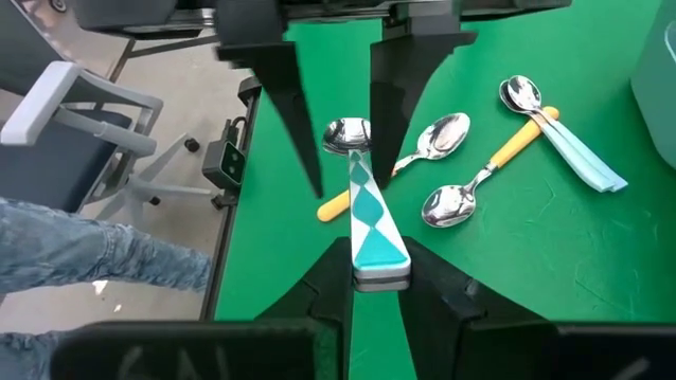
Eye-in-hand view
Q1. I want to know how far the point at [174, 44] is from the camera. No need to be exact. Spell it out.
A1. two thousand two hundred fifty-five millimetres

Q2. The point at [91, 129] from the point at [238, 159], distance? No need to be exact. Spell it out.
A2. eight hundred sixty-one millimetres

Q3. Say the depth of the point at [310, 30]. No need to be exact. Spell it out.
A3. five hundred thirty-four millimetres

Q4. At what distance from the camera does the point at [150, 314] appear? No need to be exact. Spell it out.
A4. one thousand three hundred thirty-two millimetres

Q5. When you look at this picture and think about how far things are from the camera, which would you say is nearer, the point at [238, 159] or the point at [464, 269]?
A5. the point at [464, 269]

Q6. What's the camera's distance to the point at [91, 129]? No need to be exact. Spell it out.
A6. one thousand twenty millimetres

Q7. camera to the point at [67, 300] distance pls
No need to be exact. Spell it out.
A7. one thousand four hundred ninety-two millimetres

